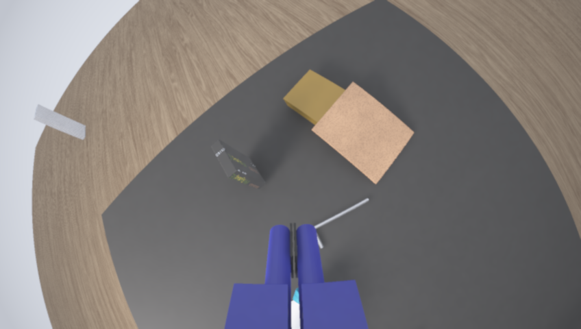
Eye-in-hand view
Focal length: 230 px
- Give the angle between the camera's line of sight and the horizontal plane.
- 68°
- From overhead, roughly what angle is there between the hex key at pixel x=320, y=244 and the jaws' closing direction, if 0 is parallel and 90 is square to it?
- 24°
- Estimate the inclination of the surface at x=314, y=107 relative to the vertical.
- 90°
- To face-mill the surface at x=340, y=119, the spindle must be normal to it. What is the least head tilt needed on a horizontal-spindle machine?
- 76°
